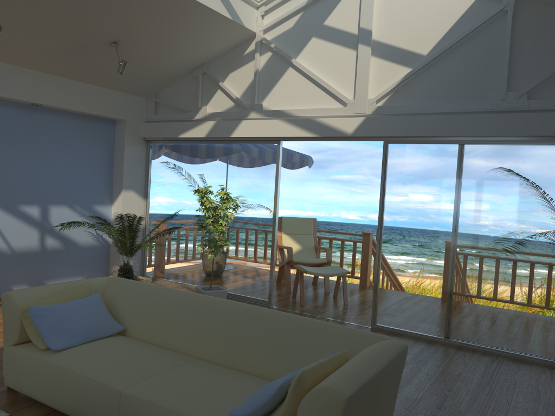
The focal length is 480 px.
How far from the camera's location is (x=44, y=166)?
5707 millimetres

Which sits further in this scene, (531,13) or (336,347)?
(531,13)

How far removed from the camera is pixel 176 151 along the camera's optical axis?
653 centimetres

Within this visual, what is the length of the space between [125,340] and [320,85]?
3478 mm

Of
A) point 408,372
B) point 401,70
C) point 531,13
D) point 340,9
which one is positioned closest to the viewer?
point 408,372

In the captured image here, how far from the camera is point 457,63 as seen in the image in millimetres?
4612

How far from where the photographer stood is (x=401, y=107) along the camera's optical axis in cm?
484

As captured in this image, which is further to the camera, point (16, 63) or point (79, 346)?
point (16, 63)

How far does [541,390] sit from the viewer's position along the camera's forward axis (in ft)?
12.0

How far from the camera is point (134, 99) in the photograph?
653cm

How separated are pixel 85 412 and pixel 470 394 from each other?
262cm

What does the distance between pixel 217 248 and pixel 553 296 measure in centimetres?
333

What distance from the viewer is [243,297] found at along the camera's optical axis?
5.95 meters

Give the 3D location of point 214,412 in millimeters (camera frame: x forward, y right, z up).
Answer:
(2252, -293, -959)

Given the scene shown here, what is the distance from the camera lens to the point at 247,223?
593 cm

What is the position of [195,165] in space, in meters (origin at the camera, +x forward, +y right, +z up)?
(6.36, -1.08, 0.56)

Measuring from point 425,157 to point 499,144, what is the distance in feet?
2.21

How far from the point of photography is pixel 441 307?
4.68 metres

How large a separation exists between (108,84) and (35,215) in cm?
184

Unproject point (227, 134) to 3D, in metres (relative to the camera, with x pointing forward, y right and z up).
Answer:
(5.93, -0.61, 0.91)

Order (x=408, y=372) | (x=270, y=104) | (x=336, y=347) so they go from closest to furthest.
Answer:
(x=336, y=347)
(x=408, y=372)
(x=270, y=104)

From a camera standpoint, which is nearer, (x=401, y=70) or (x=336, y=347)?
(x=336, y=347)

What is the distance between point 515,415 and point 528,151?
7.45ft
